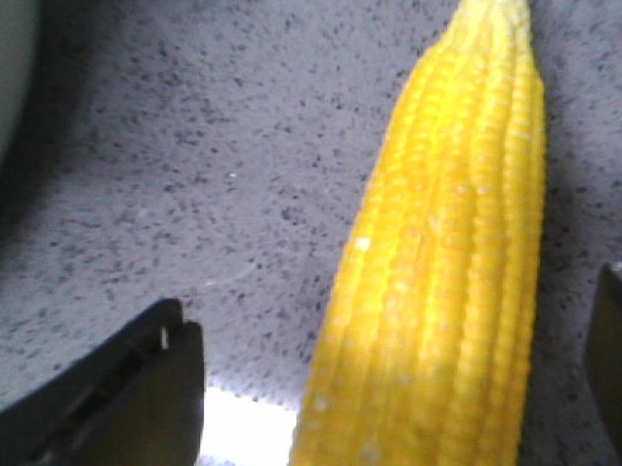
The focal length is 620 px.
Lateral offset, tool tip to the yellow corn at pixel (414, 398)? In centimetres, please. 0.5 centimeters right
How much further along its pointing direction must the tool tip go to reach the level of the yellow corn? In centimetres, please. 0.7 centimeters
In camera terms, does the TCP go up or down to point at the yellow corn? Down
